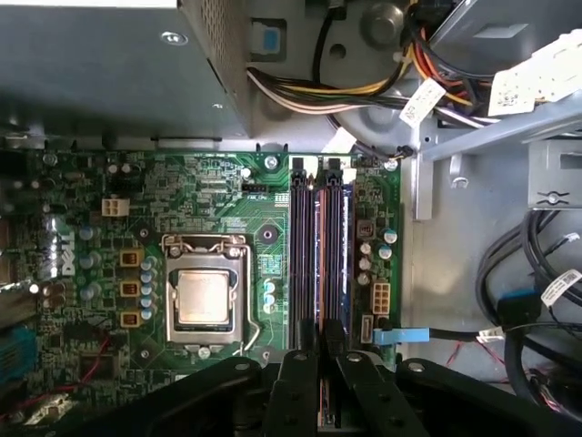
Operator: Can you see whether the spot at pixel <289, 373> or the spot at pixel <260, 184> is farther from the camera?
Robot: The spot at pixel <260, 184>
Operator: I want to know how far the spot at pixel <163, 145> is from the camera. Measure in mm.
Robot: 218 mm
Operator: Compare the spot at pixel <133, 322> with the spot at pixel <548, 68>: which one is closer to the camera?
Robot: The spot at pixel <548, 68>
